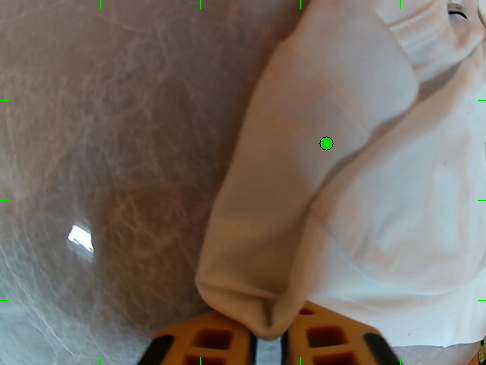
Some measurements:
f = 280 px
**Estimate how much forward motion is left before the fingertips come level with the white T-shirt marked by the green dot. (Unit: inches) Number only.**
0.5

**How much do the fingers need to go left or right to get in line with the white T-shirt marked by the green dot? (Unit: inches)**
right: 1.0

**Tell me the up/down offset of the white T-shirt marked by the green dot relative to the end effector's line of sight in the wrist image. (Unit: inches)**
up: 2.0

